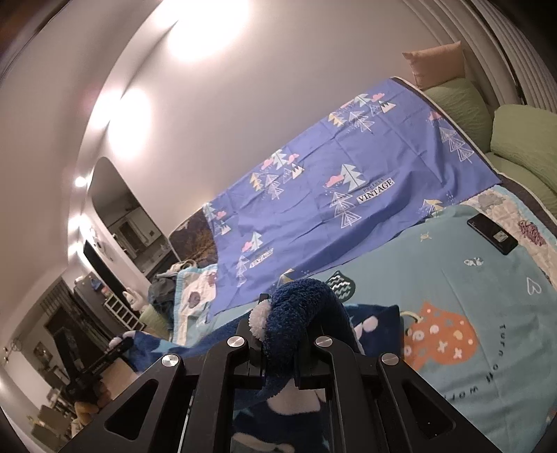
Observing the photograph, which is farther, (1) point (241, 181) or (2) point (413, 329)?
(1) point (241, 181)

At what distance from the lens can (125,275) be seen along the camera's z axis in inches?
104.45

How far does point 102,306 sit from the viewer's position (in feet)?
9.83

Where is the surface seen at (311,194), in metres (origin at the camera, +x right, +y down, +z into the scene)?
(0.139, -0.231, 0.954)

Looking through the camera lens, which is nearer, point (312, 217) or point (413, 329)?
point (413, 329)

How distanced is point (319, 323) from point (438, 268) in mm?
400

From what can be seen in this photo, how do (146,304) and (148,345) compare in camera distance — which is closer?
(148,345)

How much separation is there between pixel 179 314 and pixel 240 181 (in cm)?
91.1

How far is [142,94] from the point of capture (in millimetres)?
1162

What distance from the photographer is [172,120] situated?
125.2 cm

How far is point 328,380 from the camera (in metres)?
0.07

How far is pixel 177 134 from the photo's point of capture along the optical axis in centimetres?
130.7

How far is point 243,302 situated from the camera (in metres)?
0.88

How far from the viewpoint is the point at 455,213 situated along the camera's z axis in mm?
435

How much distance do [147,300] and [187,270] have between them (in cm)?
208.6

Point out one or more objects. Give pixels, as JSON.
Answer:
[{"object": "phone", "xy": [492, 228]}]

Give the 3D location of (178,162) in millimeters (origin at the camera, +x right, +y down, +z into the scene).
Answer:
(-785, -632, 1429)

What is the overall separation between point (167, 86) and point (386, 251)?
5.750 feet
